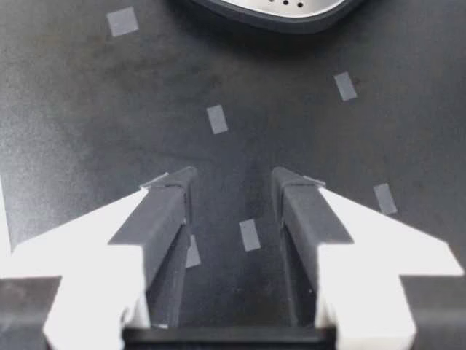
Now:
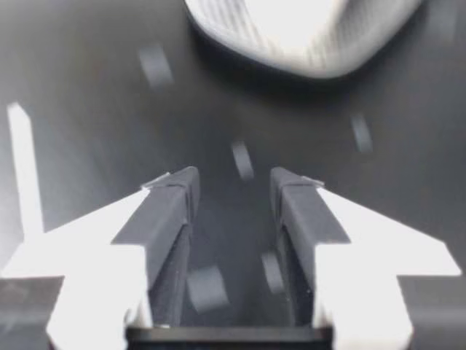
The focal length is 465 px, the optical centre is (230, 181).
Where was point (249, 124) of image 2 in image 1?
[225, 84]
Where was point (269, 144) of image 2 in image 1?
[247, 105]
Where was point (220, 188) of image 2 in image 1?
[196, 157]
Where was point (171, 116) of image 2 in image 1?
[139, 81]
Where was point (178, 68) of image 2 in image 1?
[144, 27]
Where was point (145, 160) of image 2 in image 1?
[115, 131]
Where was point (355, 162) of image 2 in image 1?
[343, 120]
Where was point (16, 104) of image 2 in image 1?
out of view
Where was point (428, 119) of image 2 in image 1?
[422, 66]
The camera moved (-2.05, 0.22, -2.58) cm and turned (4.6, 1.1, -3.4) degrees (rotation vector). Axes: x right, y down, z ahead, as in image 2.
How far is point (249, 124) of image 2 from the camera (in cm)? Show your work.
Match in image 1: (225, 84)
Lens distortion: small
Corrected for the turn = (225, 84) rotated by (-4.6, -1.1, 3.4) degrees = (221, 122)
Disparity in x = 221 - 249 = -28 px
Pixels from centre = 221 - 230 = -9 px
Depth = (focal length × move right - pixels from centre × move ahead) / disparity = (465 × (-2.05) - (-9) × (-2.58)) / (-28) = (-953.25 - 23.22) / (-28) = -976.47 / (-28) = 34.9 cm
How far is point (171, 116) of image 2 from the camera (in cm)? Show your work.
Match in image 1: (139, 81)
Lens distortion: small
Corrected for the turn = (139, 81) rotated by (-4.6, -1.1, 3.4) degrees = (136, 114)
Disparity in x = 136 - 171 = -35 px
Pixels from centre = 136 - 230 = -94 px
Depth = (focal length × move right - pixels from centre × move ahead) / disparity = (465 × (-2.05) - (-94) × (-2.58)) / (-35) = (-953.25 - 242.52) / (-35) = -1195.77 / (-35) = 34.2 cm
